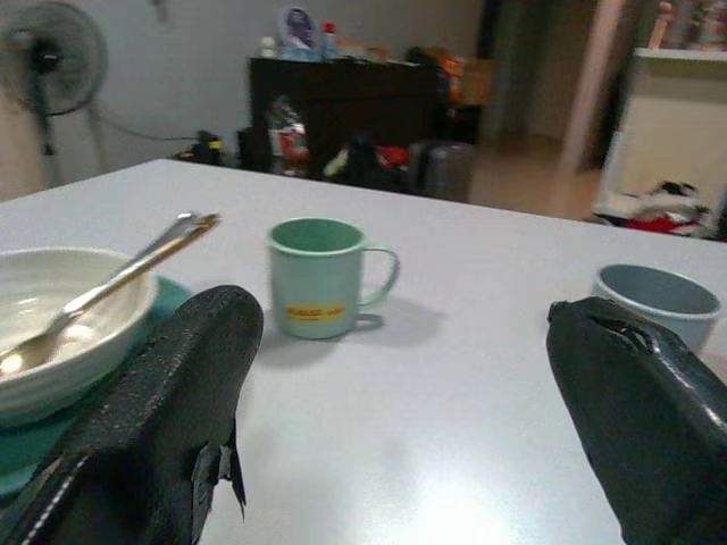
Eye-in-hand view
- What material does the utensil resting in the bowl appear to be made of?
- The utensil appears to be made of shiny metal.
- What is the direct line distance between the green mug at (318,279) and the surface at (385,449)?
- 13.1 centimetres
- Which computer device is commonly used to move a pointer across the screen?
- A computer mouse
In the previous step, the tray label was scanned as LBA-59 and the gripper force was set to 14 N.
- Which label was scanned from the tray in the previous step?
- The label scanned from the tray was LBA-59.
- Work out how far the green mug at (318,279) is from the camera's viewpoint.
- 35.0 centimetres
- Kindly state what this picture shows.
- The picture shows a gripper's view of tableware on a white table in an indoor room.
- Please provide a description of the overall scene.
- A white table holds a pale green mug, a greyish cup and a light-coloured bowl with a utensil resting in it. Two dark gripper fingers extend into the foreground. Behind the table, a room contains a fan, a dark cabinet and assorted belongings.
- I'd like the distance from the camera to the surface at (323,345).
- 37.1 centimetres
- What's the straight distance from the surface at (176,365) over to the surface at (603,368)?
- 6.9 centimetres
